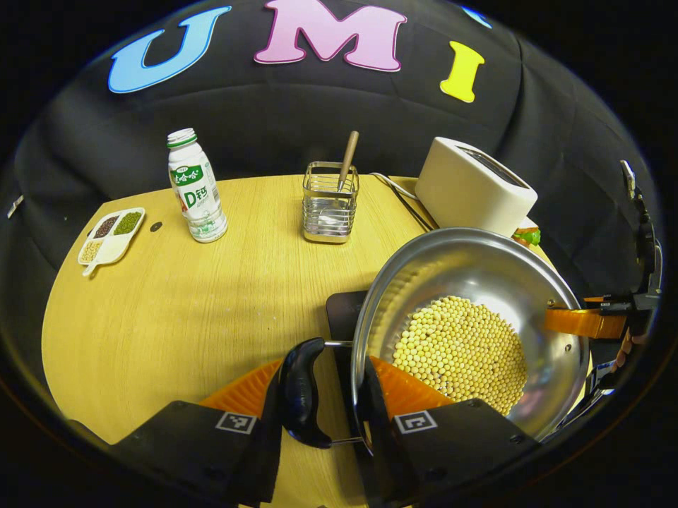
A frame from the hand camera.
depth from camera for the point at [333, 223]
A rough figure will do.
Roughly 12 inches.
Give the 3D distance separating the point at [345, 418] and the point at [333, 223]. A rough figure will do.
Roughly 11 inches.
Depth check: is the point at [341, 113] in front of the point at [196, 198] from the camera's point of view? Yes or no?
No.
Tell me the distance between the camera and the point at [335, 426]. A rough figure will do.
Roughly 6 inches.
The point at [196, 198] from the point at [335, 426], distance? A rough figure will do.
Roughly 14 inches.
